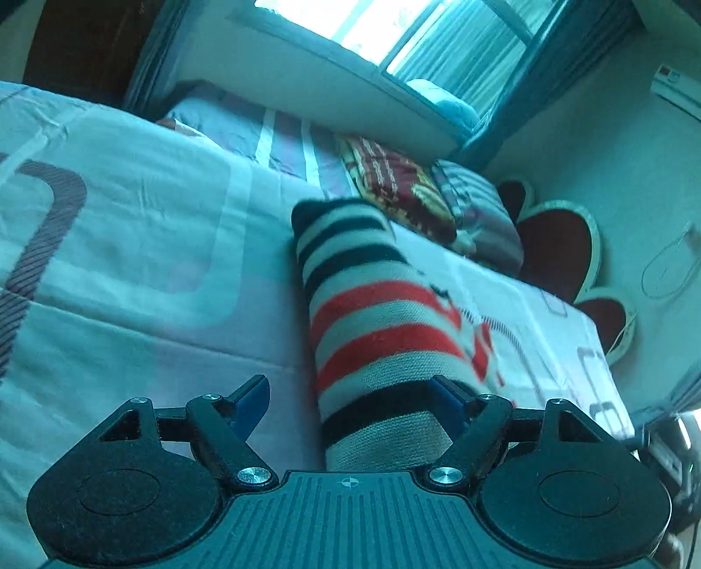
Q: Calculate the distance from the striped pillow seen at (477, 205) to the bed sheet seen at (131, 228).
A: About 1.58 metres, straight-line.
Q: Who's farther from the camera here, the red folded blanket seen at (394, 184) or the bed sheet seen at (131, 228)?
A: The red folded blanket is the farther one.
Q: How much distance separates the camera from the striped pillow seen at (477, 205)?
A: The striped pillow seen at (477, 205) sits about 1.48 metres away.
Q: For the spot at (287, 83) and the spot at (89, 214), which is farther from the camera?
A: The spot at (287, 83) is deeper.
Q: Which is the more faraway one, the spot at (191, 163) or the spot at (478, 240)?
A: Looks like the spot at (478, 240).
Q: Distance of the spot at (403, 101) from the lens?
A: That's 1.58 metres.
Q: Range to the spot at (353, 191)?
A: It's about 1.25 metres away.
